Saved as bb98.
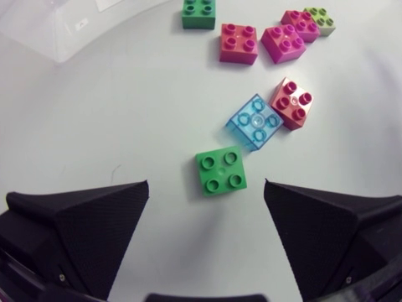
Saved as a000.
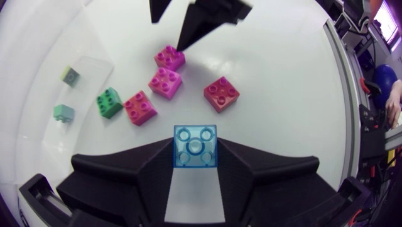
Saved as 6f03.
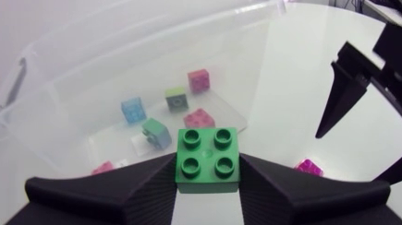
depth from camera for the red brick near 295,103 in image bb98 13.8 cm
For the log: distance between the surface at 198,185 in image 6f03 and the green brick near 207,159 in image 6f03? 1.4 cm
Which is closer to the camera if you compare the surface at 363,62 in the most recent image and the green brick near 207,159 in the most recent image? the green brick near 207,159 in the most recent image
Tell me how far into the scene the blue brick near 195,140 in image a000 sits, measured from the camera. 9.9 cm
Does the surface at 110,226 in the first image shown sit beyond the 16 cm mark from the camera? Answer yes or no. no
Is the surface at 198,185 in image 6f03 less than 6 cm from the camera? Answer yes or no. no
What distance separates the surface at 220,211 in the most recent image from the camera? 21.2 cm
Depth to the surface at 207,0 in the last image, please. 27.4 cm
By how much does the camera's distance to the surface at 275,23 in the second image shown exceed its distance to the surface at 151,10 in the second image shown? 6.5 cm
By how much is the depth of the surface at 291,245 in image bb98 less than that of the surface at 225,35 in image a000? 15.3 cm
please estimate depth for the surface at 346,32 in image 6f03 49.7 cm
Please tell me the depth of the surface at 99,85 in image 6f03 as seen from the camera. 12.4 cm
